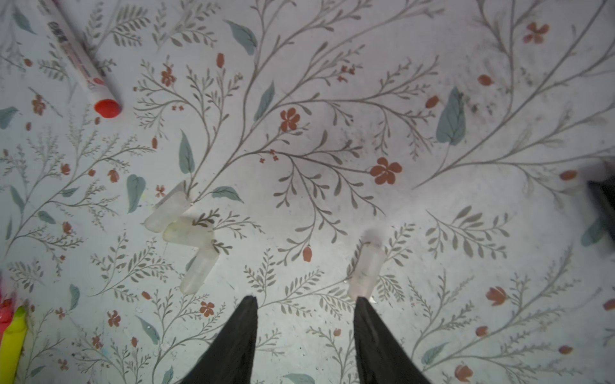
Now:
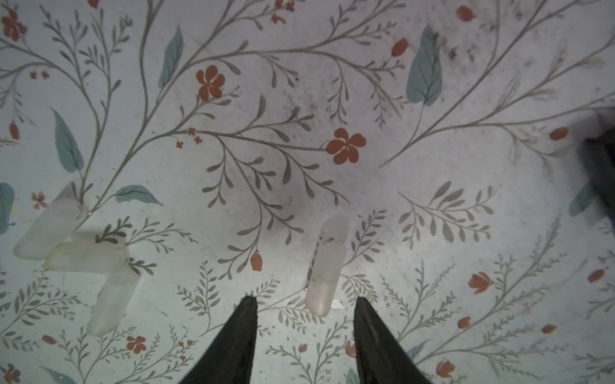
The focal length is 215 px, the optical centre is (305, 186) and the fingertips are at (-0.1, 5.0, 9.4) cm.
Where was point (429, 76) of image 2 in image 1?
[454, 123]
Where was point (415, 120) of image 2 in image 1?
[442, 156]
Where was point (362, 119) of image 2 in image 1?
[399, 152]
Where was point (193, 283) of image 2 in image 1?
[257, 265]
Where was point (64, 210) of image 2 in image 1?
[177, 199]
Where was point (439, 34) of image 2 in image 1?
[463, 94]
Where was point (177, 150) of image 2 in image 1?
[260, 164]
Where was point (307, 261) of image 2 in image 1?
[347, 258]
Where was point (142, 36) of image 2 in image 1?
[247, 87]
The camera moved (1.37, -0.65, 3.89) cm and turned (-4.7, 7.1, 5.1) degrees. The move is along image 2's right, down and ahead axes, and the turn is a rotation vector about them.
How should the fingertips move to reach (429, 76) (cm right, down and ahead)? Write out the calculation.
Match in image 1: (454, 123)
Lens distortion: small
Corrected for the turn = (454, 123) rotated by (4.7, -7.1, -5.1) degrees = (415, 97)
Shift in y = 97 - 76 = 21 px
Pixels from centre = 97 - 186 = -89 px
Depth = (focal length * move down - pixels from centre * move ahead) / shift = (215 * (-0.65) - (-89) * 3.89) / 21 = (-139.75 - (-346.21)) / 21 = 206.46 / 21 = 9.8 cm
Right of the camera ~ 5.6 cm
Down from the camera ~ -4.7 cm
Offset = (right, down, depth) - fingertips = (5.6, -4.7, 9.8) - (-0.1, 5.0, 9.4) = (5.7, -9.7, 0.4) cm
Between the fingers? no
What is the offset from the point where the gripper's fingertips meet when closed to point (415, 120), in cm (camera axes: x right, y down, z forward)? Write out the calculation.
Match in image 1: (442, 156)
Lens distortion: small, but non-square pixels can throw off triangulation
Depth ~ 10.7 cm
Right of the camera ~ 5.5 cm
Down from the camera ~ -3.1 cm
Offset = (right, down, depth) - fingertips = (5.5, -3.1, 10.7) - (-0.1, 5.0, 9.4) = (5.6, -8.1, 1.3) cm
Between the fingers? no
